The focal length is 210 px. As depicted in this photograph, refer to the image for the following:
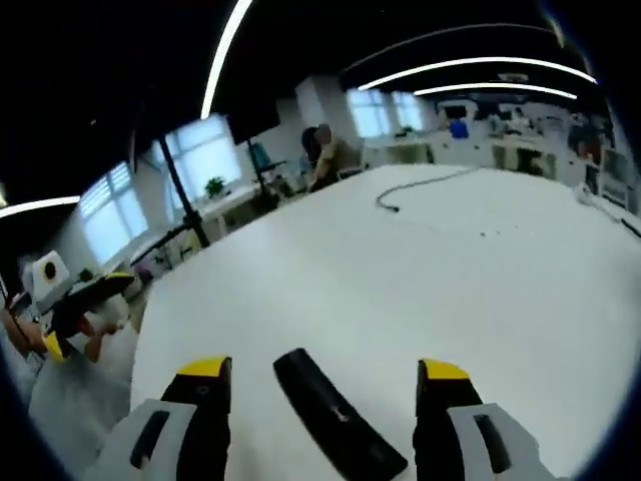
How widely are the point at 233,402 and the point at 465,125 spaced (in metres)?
3.349

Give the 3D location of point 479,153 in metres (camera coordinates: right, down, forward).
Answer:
(1.680, -1.099, 1.582)

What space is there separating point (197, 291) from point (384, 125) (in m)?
4.812

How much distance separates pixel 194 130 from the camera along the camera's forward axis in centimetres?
273.8

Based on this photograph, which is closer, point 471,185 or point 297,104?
point 471,185

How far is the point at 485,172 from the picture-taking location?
0.546 meters

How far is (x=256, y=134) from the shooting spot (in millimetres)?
1583

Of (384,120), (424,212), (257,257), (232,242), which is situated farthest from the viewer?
(384,120)

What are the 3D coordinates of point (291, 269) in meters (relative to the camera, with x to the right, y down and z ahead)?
(-0.051, 0.021, 0.368)

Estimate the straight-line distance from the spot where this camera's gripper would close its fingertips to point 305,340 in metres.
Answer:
0.106

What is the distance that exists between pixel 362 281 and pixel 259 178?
177.3cm

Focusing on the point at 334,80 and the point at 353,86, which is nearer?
the point at 334,80

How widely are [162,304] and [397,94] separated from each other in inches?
215.40

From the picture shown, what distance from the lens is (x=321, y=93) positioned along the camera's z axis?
2912 mm

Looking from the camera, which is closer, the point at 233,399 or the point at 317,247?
the point at 233,399

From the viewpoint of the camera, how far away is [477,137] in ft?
6.155

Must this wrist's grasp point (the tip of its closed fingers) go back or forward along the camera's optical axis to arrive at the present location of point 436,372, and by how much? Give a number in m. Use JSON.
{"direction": "back", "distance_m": 0.044}

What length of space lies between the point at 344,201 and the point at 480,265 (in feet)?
1.507

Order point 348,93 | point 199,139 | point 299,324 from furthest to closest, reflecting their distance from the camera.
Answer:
point 348,93 → point 199,139 → point 299,324

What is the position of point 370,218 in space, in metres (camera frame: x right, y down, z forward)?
(0.109, -0.085, 0.457)

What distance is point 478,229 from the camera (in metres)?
0.290

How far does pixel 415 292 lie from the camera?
233 mm

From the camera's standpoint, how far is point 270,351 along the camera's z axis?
221 mm

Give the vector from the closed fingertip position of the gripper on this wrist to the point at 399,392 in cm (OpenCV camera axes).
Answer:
(5.3, 5.6, 1.3)

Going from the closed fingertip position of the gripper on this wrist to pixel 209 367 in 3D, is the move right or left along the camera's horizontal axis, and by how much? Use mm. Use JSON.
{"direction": "left", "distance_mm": 67}

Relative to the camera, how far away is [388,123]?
3.856 meters

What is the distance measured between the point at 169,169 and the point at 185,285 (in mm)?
587
